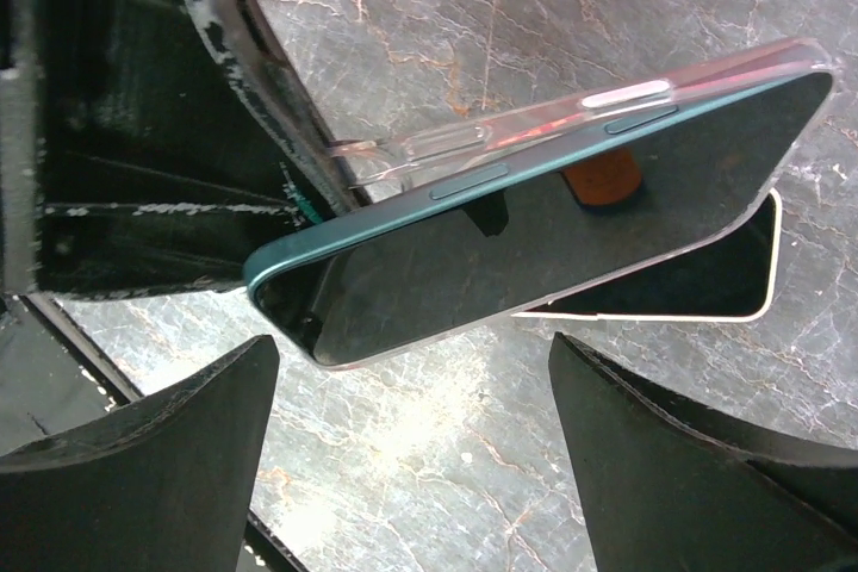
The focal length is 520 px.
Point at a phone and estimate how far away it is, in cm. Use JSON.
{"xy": [486, 243], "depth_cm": 12.0}
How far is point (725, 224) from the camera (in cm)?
14.1
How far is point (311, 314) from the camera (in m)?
0.124
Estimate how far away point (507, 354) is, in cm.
31.6
